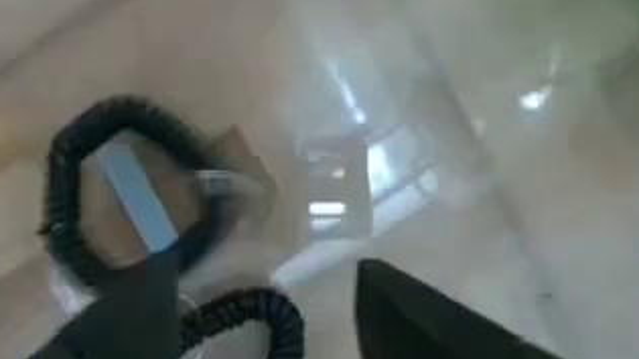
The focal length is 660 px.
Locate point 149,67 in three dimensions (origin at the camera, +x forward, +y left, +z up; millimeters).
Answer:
(180, 48, 32)

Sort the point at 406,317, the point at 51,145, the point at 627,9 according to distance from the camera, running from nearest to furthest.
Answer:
the point at 406,317 < the point at 51,145 < the point at 627,9

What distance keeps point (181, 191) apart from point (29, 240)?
1.81 inches

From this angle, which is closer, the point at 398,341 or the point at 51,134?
the point at 398,341

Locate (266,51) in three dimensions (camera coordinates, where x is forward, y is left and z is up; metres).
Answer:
(0.187, 0.015, 0.036)

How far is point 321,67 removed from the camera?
0.19m

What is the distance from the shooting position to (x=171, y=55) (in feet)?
0.59

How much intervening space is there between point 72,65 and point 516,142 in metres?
0.13

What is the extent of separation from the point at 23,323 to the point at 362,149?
0.11 metres

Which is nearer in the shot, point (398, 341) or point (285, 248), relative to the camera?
point (398, 341)

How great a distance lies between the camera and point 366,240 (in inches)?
7.89

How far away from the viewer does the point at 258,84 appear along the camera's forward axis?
18.8 centimetres

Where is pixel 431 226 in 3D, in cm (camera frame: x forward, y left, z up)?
(20.4, -3.2, -1.4)

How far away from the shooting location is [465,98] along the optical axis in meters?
0.20

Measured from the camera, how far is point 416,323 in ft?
0.27

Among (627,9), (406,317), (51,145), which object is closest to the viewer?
(406,317)

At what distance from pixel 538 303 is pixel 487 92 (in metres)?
0.07

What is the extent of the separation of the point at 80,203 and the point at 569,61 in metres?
0.15

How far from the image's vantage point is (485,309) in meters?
0.21

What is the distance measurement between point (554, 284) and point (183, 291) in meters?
0.11

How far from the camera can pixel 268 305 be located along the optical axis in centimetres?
18.6

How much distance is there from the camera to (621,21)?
21.0cm

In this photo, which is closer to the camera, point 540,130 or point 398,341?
point 398,341
